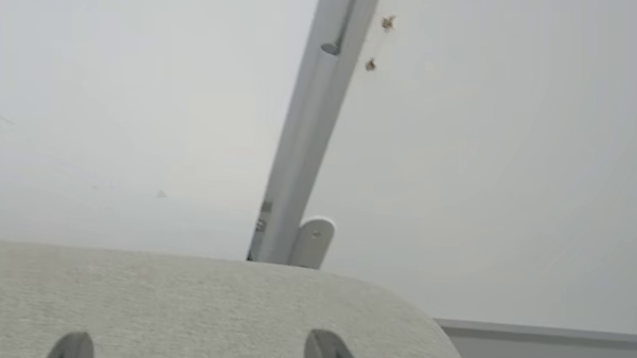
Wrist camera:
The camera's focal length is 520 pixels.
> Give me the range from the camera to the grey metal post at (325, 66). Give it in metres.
0.540 metres
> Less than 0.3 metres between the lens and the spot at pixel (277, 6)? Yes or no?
no
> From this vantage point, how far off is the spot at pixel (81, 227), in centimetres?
50.7 centimetres
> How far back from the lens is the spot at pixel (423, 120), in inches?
24.4 inches
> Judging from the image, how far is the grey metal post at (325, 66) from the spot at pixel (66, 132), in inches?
10.1 inches
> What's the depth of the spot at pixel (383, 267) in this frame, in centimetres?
73.9 centimetres
